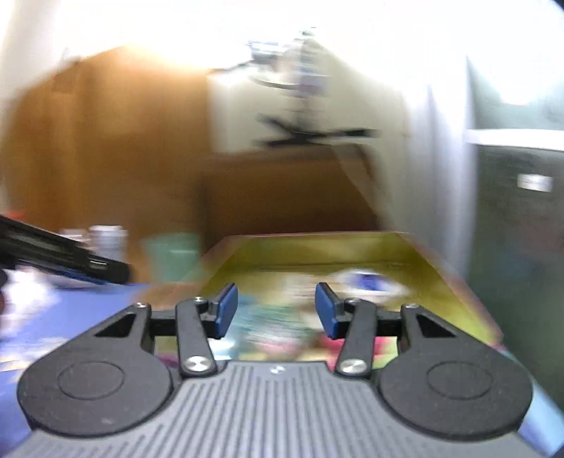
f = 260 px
Question: Tell me how far it is between the surface at <306, 9> and the surface at <169, 68>. Use inches.
Answer: approx 12.4 inches

Question: Any idea how far the surface at <141, 324> is from the surface at <256, 54>, in inches?
Answer: About 18.6 inches apart.

Question: What depth does the camera see the surface at <256, 54> at, in inches?
Answer: 15.6 inches, roughly.

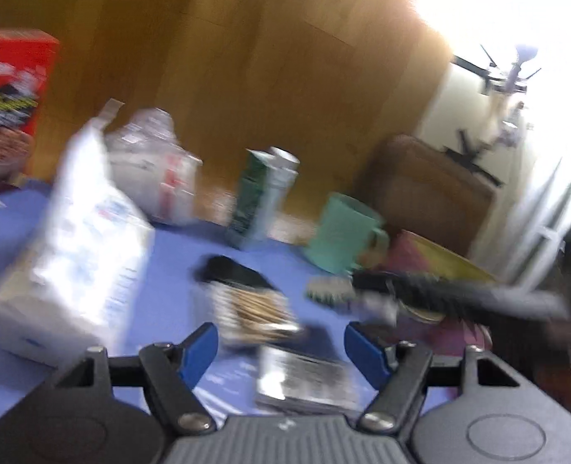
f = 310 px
Question: Tell me how far it is between the surface at <461, 76> and the surface at <285, 400>. Use inches.
Answer: approx 22.2 inches

Question: Any idea how far the surface at <491, 33> is from the surface at <127, 145>, in inches?
Answer: About 25.0 inches apart.

Question: What depth does the camera see the surface at <214, 247> at, in inches?
Answer: 13.8 inches, roughly.

